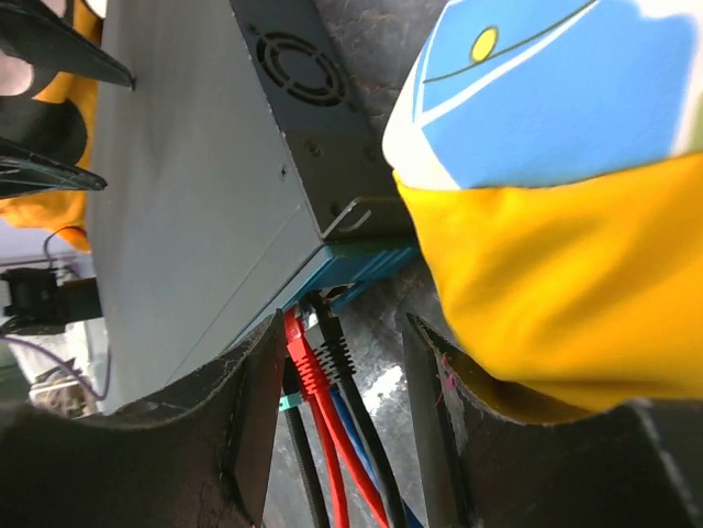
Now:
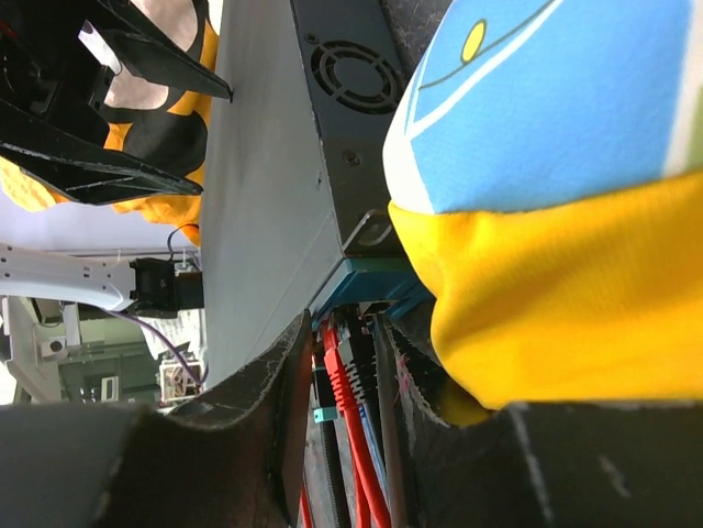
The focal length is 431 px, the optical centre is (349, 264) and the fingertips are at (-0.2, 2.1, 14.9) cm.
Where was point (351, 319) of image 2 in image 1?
[317, 304]
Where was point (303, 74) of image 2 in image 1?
[251, 64]
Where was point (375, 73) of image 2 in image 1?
[316, 65]
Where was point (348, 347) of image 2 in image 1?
[318, 331]
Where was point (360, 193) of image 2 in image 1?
[326, 182]
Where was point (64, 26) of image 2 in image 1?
out of view
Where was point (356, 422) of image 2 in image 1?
[329, 403]
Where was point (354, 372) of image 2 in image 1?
[326, 354]
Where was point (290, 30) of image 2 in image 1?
[228, 19]
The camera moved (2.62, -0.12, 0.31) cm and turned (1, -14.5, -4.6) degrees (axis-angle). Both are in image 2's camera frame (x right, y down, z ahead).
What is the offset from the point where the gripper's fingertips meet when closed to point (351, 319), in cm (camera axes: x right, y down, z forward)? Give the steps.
Same point in image 1: (317, 304)
Lens distortion: small
Without the rotation = (317, 304) rotated by (-1, 14.5, 4.6) degrees = (423, 314)
Shift in x = 423 − 351 = 72 px
Pixels from centre = 423 − 349 = 74 px
Depth = (focal length × move right − pixels from centre × move ahead) ÷ shift = (431 × 2.62 − 74 × 0.31) ÷ 72 = (1129.22 − 22.94) ÷ 72 = 1106.28 ÷ 72 = 15.4 cm
Right of the camera = (x − centre x) × depth ÷ focal length = (351 − 349) × 15.4 ÷ 431 = 0.1 cm
Down from the camera = (y − centre y) × depth ÷ focal length = (319 − 264) × 15.4 ÷ 431 = 2.0 cm
From the fingertips = (right, down, depth) − fingertips = (0.1, 2.0, 15.4) − (-0.2, 2.1, 14.9) = (0.3, -0.1, 0.5) cm
Is that point where the fingertips would close? yes
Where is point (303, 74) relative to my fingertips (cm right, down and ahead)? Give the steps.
Same point in image 1: (251, 64)
Lens distortion: small
Without the rotation = (251, 64) rotated by (-1, 14.5, 4.6) degrees = (377, 74)
Shift in x = 377 − 303 = 74 px
Pixels from centre = 377 − 349 = 28 px
Depth = (focal length × move right − pixels from centre × move ahead) ÷ shift = (431 × 2.62 − 28 × 0.31) ÷ 74 = (1129.22 − 8.68) ÷ 74 = 1120.54 ÷ 74 = 15.1 cm
Right of the camera = (x − centre x) × depth ÷ focal length = (303 − 349) × 15.1 ÷ 431 = -1.6 cm
Down from the camera = (y − centre y) × depth ÷ focal length = (74 − 264) × 15.1 ÷ 431 = -6.7 cm
From the fingertips = (right, down, depth) − fingertips = (-1.6, -6.7, 15.1) − (-0.2, 2.1, 14.9) = (-1.4, -8.8, 0.2) cm
Is that point where the fingertips would close? no
